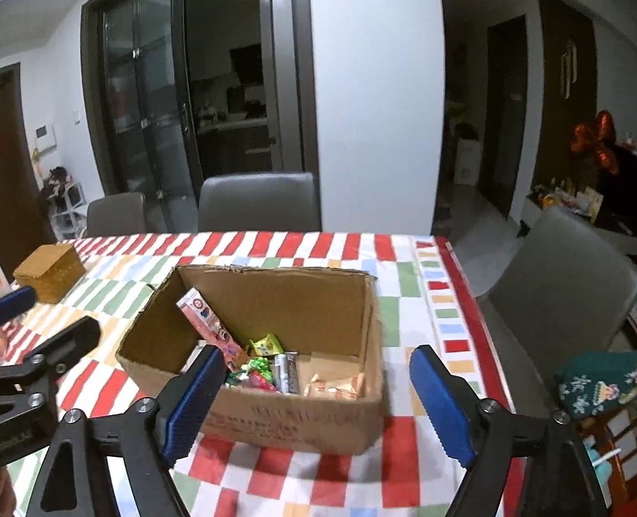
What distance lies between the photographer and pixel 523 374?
0.522 m

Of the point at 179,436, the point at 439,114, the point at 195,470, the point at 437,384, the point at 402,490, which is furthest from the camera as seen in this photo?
the point at 439,114

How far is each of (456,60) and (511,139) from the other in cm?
140.7

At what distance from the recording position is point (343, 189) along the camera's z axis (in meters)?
1.396

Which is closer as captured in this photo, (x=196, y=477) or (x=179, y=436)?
(x=179, y=436)

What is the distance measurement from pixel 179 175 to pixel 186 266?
1589 mm

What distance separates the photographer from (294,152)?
147.4cm

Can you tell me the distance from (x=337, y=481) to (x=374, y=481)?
0.040 metres

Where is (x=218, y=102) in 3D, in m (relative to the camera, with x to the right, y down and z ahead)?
(-1.284, -2.043, 3.073)

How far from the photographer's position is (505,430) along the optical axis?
5.9 cm

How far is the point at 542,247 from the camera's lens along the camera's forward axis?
0.557 metres

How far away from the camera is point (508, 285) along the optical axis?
66.8cm

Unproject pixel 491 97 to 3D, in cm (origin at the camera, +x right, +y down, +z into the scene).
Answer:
(200.0, -189.1, 239.8)

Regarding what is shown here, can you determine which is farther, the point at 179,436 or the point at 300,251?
the point at 300,251

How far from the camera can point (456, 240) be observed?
206.3 centimetres

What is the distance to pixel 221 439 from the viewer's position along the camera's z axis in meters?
0.270

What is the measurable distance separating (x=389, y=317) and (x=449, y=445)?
37.0cm

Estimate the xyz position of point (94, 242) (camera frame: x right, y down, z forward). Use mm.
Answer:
(-781, -65, 748)

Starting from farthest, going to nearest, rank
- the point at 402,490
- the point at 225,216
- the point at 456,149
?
the point at 456,149, the point at 225,216, the point at 402,490

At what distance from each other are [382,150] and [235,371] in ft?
3.981

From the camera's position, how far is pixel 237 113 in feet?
10.279

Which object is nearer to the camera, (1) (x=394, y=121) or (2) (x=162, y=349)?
(2) (x=162, y=349)

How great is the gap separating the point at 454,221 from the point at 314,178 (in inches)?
79.60
